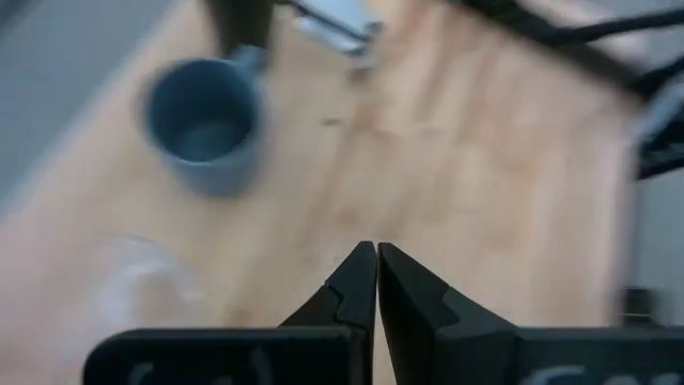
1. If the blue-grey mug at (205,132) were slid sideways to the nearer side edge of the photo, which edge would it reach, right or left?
Left
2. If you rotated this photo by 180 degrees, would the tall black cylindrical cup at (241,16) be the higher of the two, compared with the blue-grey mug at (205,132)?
No
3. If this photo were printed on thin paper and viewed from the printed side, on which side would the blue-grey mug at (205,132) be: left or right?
Left
